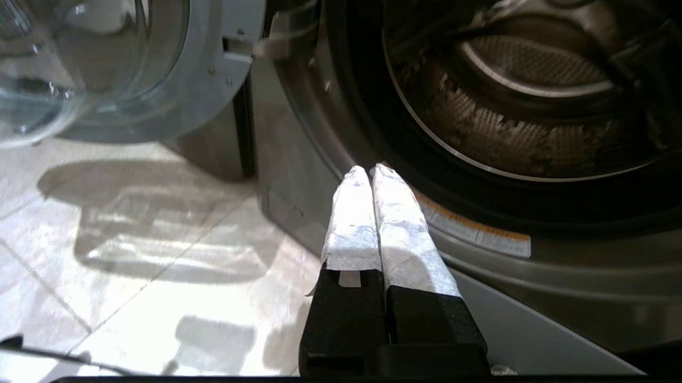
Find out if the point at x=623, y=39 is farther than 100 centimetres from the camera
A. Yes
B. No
B
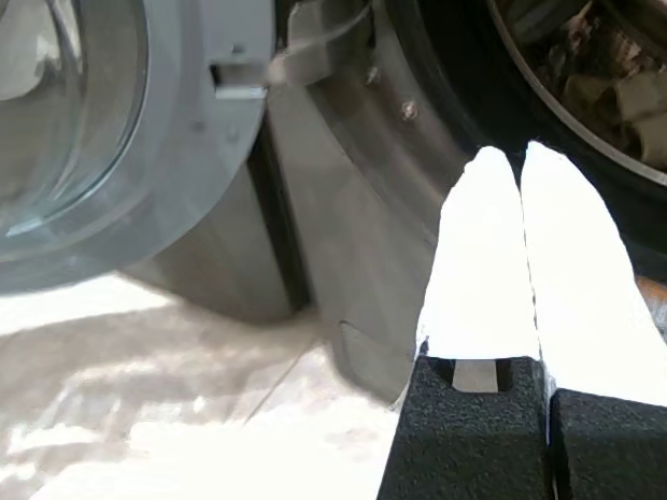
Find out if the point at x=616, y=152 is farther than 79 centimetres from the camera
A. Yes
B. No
B
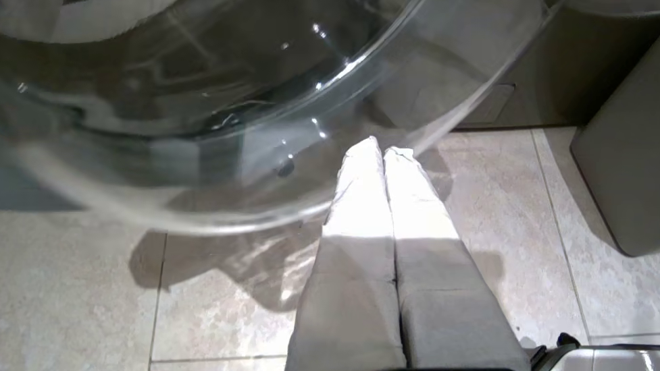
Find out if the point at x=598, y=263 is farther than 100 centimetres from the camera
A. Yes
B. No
B
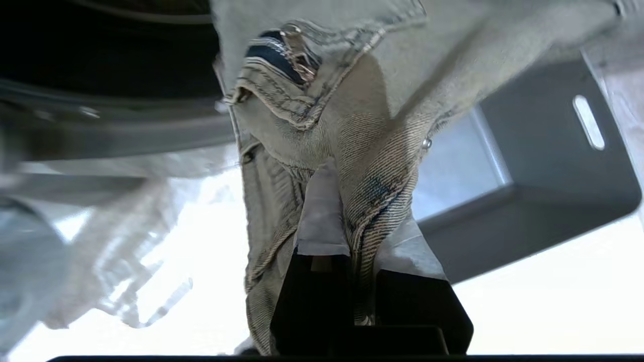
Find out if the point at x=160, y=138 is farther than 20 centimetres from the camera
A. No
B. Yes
B
